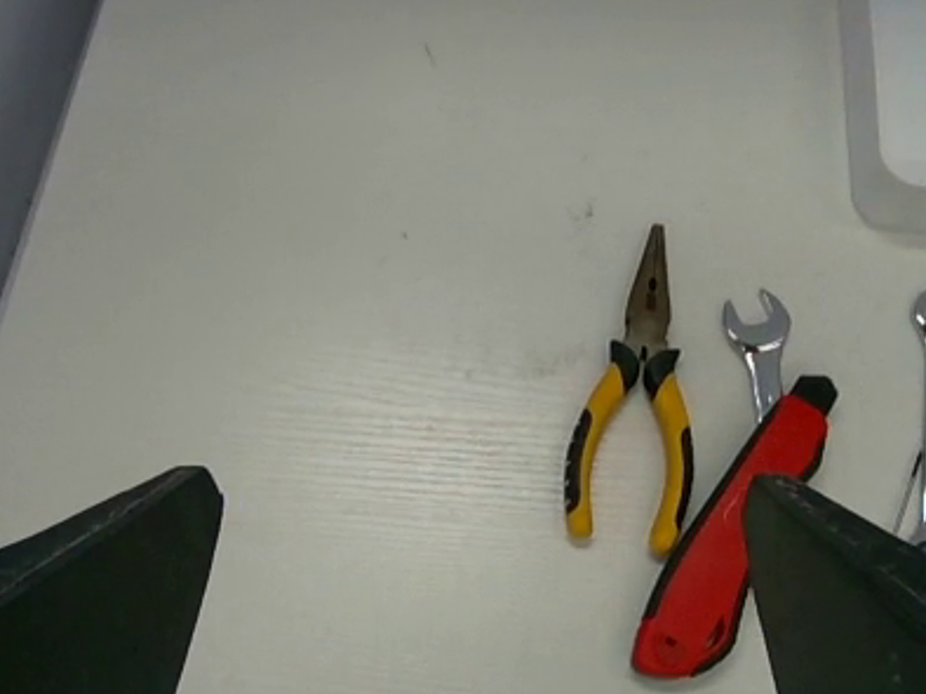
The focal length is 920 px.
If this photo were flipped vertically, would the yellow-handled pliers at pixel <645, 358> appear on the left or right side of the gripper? right
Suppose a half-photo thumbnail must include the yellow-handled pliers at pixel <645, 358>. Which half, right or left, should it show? right
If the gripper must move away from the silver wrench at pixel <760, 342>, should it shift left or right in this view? left
